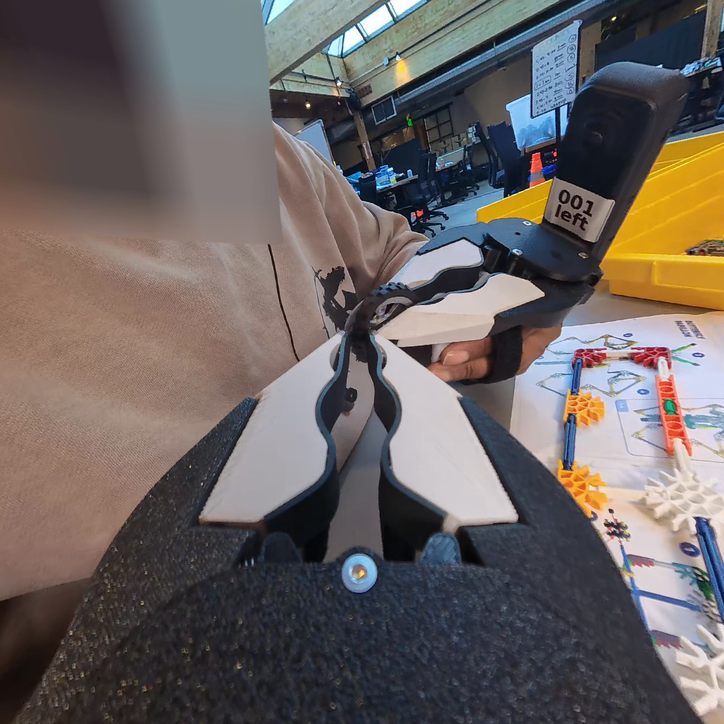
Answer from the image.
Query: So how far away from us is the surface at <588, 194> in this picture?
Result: 18.5 cm
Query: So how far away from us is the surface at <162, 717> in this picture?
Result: 3.8 cm
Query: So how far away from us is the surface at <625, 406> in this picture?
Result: 22.8 cm
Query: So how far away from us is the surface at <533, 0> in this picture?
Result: 503.3 cm
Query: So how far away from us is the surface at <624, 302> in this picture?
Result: 34.3 cm
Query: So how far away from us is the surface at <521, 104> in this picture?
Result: 230.6 cm
